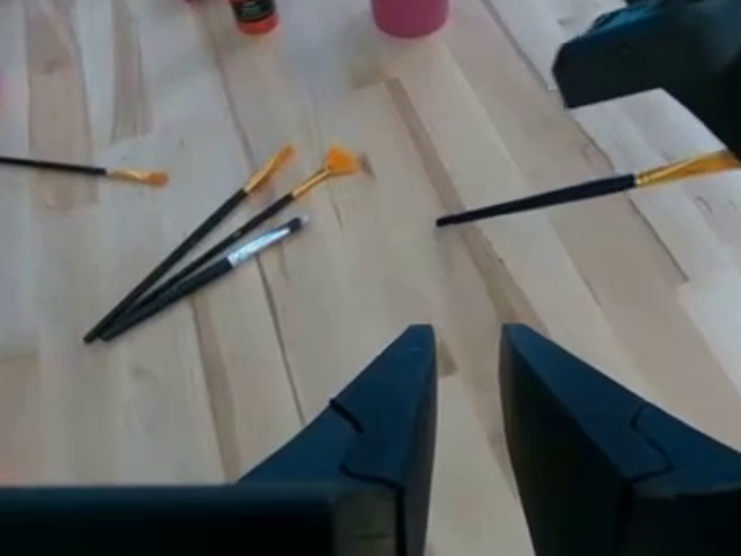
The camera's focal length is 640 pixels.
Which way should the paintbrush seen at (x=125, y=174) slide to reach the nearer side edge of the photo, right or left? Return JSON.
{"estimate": "left"}
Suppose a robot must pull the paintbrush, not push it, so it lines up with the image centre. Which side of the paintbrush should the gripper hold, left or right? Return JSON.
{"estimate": "right"}
